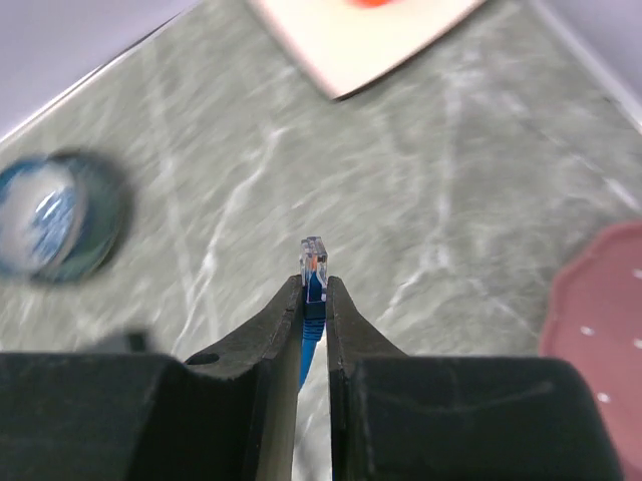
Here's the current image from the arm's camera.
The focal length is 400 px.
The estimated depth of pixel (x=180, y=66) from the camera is 17.0 in.
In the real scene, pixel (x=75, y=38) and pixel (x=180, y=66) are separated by 4.5 in, point to point.
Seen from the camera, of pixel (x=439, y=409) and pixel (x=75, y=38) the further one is pixel (x=75, y=38).
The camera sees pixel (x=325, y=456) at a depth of 12.6 in.
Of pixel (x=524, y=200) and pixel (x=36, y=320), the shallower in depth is pixel (x=524, y=200).
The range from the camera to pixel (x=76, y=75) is 18.2 in.
